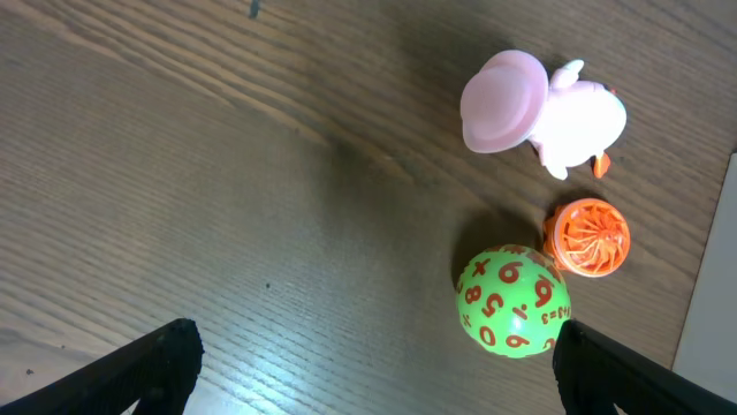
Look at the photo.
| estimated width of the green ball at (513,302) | 6 cm |
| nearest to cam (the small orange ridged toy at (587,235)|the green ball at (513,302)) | the green ball |
